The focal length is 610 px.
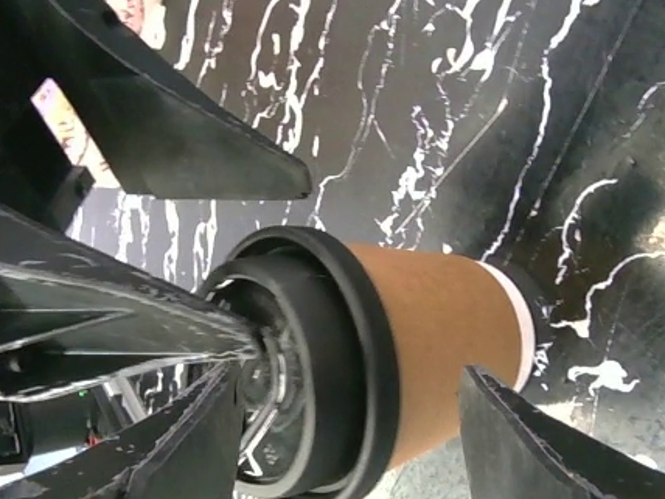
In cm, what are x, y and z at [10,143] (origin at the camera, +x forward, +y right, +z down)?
(19.6, -10.0, -3.3)

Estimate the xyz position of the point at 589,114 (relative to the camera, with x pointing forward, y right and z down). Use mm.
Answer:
(203, 86, -45)

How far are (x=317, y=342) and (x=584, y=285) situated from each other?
0.103 meters

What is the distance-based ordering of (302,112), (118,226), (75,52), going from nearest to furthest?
1. (75,52)
2. (302,112)
3. (118,226)

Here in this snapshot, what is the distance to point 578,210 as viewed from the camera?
0.674 ft

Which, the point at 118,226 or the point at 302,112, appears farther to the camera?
the point at 118,226

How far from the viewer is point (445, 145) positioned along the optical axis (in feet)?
0.827

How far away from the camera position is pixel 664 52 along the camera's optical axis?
0.603 feet

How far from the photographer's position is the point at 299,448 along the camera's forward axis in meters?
0.158

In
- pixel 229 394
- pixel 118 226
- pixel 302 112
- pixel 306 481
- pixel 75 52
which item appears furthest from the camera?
pixel 118 226

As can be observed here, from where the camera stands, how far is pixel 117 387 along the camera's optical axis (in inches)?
22.47

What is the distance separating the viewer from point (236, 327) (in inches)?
6.55

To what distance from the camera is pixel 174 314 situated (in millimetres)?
161

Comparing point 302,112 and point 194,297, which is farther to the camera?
point 302,112

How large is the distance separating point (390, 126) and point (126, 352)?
155 millimetres

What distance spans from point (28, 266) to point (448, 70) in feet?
0.575

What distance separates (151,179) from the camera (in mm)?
226

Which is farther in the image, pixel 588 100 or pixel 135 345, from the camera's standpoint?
pixel 588 100

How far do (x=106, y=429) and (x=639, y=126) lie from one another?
0.539 m

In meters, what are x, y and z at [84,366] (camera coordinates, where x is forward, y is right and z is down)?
(0.183, -0.074, 0.035)

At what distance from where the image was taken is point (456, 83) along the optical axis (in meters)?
0.247

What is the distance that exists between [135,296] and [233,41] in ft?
0.869

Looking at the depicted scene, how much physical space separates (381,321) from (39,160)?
0.136m
